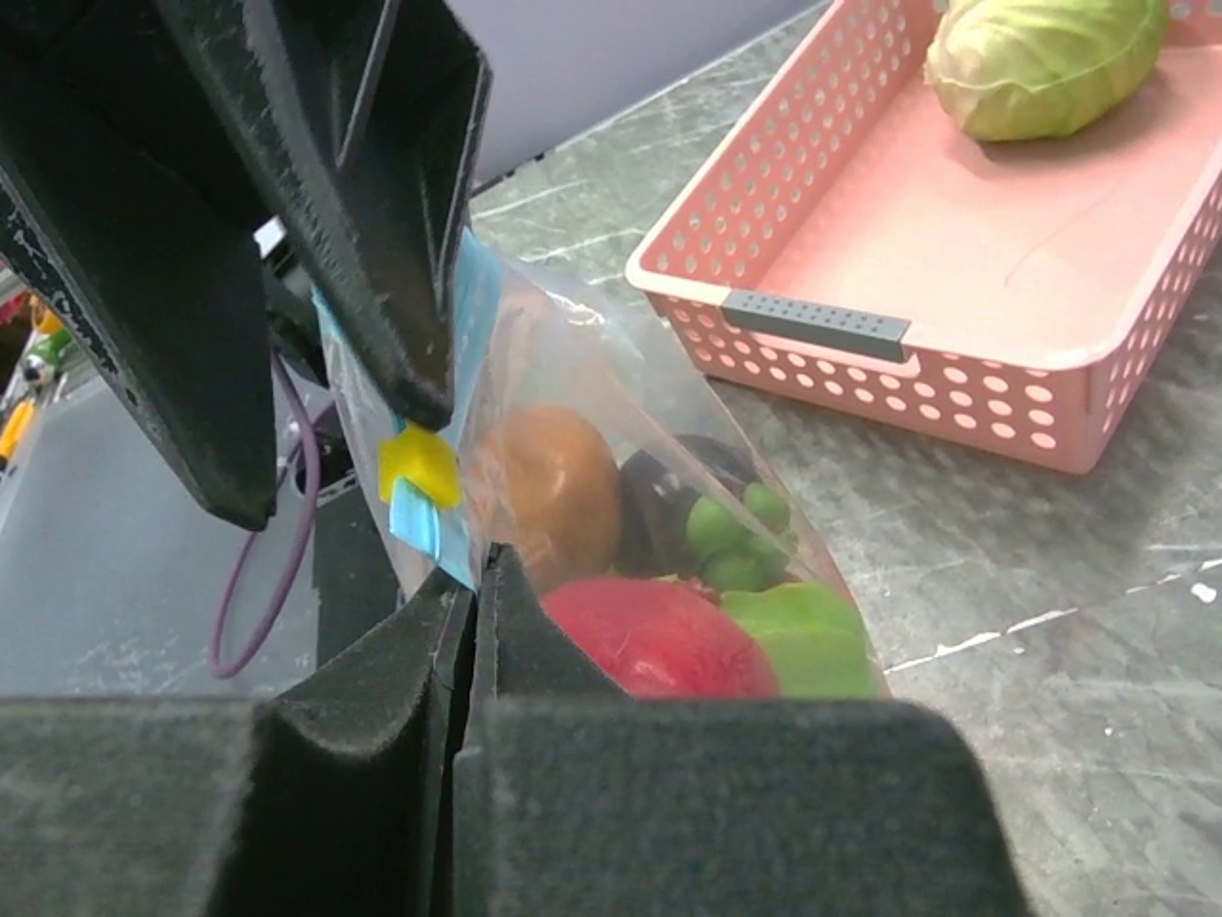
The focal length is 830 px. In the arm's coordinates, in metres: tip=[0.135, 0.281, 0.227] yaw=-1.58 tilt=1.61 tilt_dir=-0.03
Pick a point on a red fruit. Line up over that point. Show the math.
Red fruit: at (653, 635)
Where the gripper would land: (783, 877)
Error right in the image ≈ 0.017 m (measured parallel to the ground, though from here the point appears left of the landing spot)
Error up in the image ≈ 0.003 m
Image right, in the arm's axes = (cos(yaw), sin(yaw)) = (cos(-1.58), sin(-1.58)) = (-0.009, -1.000)
Image up, in the arm's axes = (-sin(yaw), cos(yaw)) = (1.000, -0.009)
Move = error right × image right + error up × image up = 0.017 × (-0.009, -1.000) + 0.003 × (1.000, -0.009) = (0.003, -0.017) m
Goal = tip + move = (0.135, 0.281) + (0.003, -0.017) = (0.138, 0.264) m
Length of the move = √(0.003² + (-0.017)²) = 0.017 m
Already lined up (within 0.02 m)? 0.017 < 0.02, so yes
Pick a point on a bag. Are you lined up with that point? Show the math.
Bag: at (621, 486)
Where the gripper would land: (783, 877)
Error right in the image ≈ 0.018 m (measured parallel to the ground, though from here the point appears left of the landing spot)
Error up in the image ≈ 0.032 m
Image right, in the arm's axes = (cos(yaw), sin(yaw)) = (cos(-1.58), sin(-1.58)) = (-0.009, -1.000)
Image up, in the arm's axes = (-sin(yaw), cos(yaw)) = (1.000, -0.009)
Move = error right × image right + error up × image up = 0.018 × (-0.009, -1.000) + 0.032 × (1.000, -0.009) = (0.032, -0.018) m
Goal = tip + move = (0.135, 0.281) + (0.032, -0.018) = (0.167, 0.263) m
Length of the move = √(0.032² + (-0.018)²) = 0.037 m
Lined up (within 0.02 m)? 0.037 ≥ 0.02, so no
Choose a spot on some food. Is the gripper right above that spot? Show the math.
Food: at (1037, 62)
Where the gripper would land: (783, 877)
Error right in the image ≈ 0.204 m
Error up in the image ≈ 0.309 m
Image right, in the arm's axes = (cos(yaw), sin(yaw)) = (cos(-1.58), sin(-1.58)) = (-0.009, -1.000)
Image up, in the arm's axes = (-sin(yaw), cos(yaw)) = (1.000, -0.009)
Move = error right × image right + error up × image up = 0.204 × (-0.009, -1.000) + 0.309 × (1.000, -0.009) = (0.307, -0.207) m
Goal = tip + move = (0.135, 0.281) + (0.307, -0.207) = (0.442, 0.074) m
Length of the move = √(0.307² + (-0.207)²) = 0.370 m
Lined up (within 0.02 m)? 0.370 ≥ 0.02, so no
